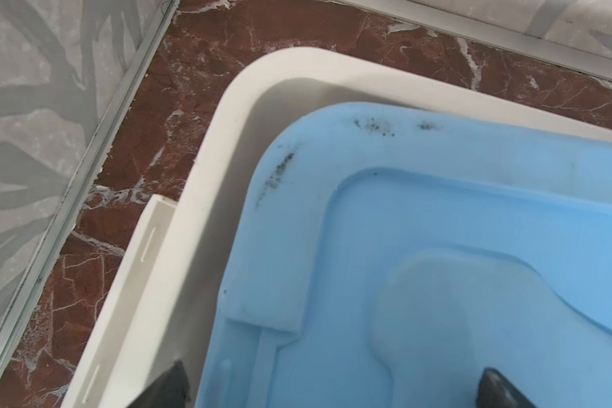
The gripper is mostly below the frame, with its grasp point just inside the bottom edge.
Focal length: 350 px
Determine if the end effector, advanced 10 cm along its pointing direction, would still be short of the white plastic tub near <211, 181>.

no

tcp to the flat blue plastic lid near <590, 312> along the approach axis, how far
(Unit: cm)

1.5 cm

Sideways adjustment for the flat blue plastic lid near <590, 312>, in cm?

right by 7.8 cm

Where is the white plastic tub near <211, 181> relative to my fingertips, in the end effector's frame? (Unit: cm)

left by 4.4 cm, up by 3.0 cm and forward by 6.0 cm

